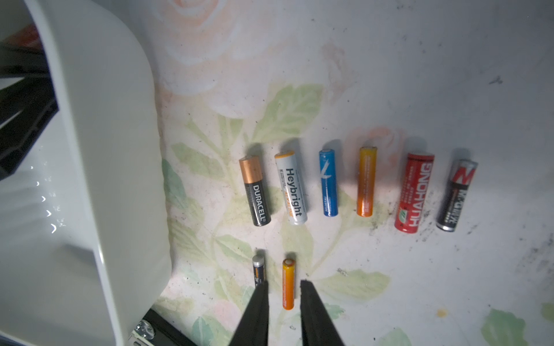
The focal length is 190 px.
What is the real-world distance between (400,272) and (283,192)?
0.352 ft

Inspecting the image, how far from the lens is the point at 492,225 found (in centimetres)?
12.7

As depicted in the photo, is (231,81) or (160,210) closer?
(231,81)

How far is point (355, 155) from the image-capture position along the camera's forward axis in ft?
0.43

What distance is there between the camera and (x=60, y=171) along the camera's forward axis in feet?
0.59

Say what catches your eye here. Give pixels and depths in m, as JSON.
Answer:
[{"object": "orange battery", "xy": [288, 287], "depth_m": 0.162}]

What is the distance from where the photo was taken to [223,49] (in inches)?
4.96

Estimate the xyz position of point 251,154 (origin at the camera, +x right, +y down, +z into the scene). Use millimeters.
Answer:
(-20, -16, 143)

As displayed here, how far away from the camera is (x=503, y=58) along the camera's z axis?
10.2 centimetres

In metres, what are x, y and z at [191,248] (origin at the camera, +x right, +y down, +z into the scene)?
(-0.081, 0.061, 0.180)

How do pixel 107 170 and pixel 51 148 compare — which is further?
pixel 51 148

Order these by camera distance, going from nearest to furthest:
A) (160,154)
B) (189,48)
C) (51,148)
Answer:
1. (189,48)
2. (160,154)
3. (51,148)

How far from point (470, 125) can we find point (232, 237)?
178mm

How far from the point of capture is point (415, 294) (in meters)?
0.15

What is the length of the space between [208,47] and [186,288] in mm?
203

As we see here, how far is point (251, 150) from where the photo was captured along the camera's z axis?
14.2 centimetres

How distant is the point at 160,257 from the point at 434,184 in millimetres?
212

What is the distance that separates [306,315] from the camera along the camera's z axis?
2.97 inches
